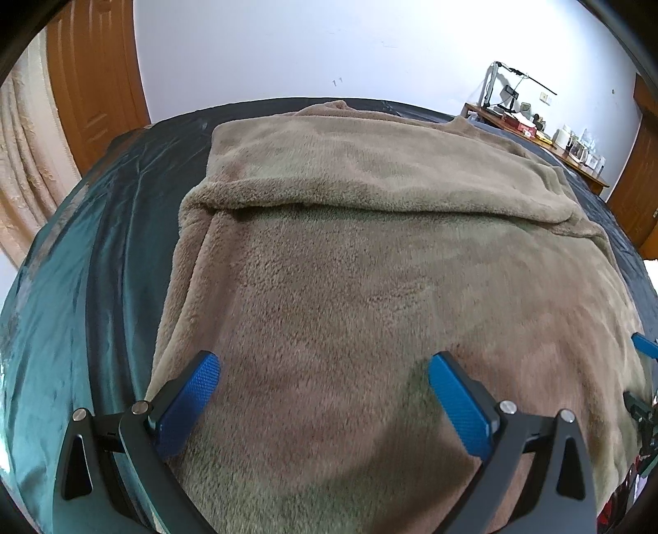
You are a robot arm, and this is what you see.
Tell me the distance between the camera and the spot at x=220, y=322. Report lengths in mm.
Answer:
120
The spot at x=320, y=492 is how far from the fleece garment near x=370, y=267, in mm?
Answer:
120
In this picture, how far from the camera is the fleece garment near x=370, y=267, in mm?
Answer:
144
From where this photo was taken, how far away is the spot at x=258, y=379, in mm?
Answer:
105
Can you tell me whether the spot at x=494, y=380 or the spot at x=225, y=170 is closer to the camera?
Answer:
spot at x=494, y=380
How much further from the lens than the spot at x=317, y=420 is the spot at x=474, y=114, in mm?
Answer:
1124
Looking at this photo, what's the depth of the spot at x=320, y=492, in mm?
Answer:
75
